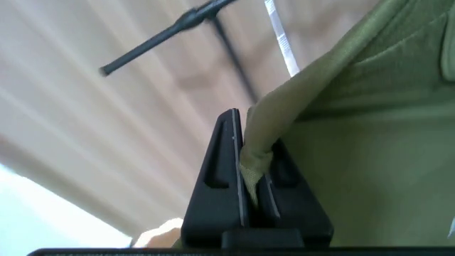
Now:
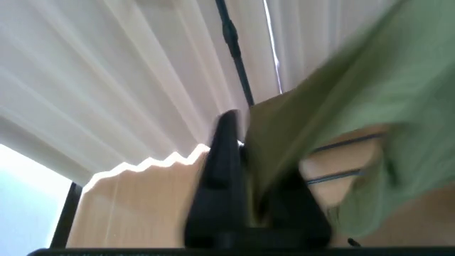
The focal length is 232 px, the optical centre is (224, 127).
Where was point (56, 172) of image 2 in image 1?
[112, 230]
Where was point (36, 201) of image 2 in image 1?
out of view
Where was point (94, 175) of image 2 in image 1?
[146, 232]
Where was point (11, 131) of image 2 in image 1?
[80, 196]
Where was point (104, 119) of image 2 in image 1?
[153, 183]
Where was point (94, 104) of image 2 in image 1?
[146, 171]
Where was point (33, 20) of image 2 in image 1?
[102, 111]
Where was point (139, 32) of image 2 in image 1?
[183, 111]
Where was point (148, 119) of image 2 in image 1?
[192, 181]
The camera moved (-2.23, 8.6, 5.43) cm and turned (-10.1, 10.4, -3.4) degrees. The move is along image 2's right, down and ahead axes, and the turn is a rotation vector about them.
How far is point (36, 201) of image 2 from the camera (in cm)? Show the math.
Match in image 1: out of view, so can't triangulate
Depth ~ 122.5 cm
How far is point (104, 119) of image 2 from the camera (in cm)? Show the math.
Match in image 1: (153, 183)
Lens distortion: small
Corrected for the turn = (153, 183) rotated by (10.1, -10.4, 3.4) degrees = (104, 138)
Shift in y = 138 - 119 = 19 px
Pixels from centre = 138 - 127 = 11 px
Depth = (focal length * move down - pixels from centre * move ahead) / shift = (232 * 8.6 - 11 * 5.43) / 19 = (1995.2 - 59.73) / 19 = 1935.47 / 19 = 101.9 cm
